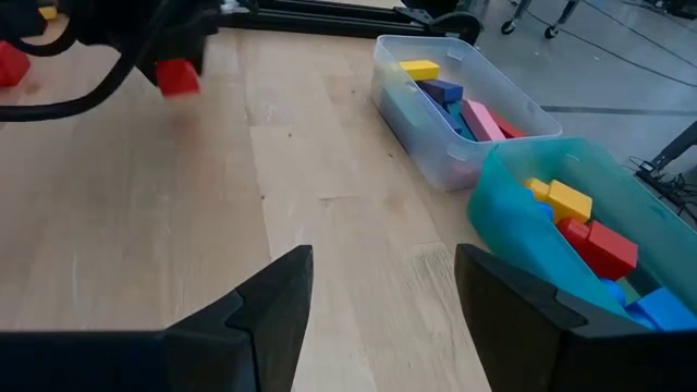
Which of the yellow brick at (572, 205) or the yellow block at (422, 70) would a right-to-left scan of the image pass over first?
The yellow brick.
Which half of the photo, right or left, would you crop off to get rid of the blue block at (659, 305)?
Right.
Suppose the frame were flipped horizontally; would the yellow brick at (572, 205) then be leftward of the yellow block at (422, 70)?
Yes.
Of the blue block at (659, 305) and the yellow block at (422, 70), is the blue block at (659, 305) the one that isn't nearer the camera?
No.
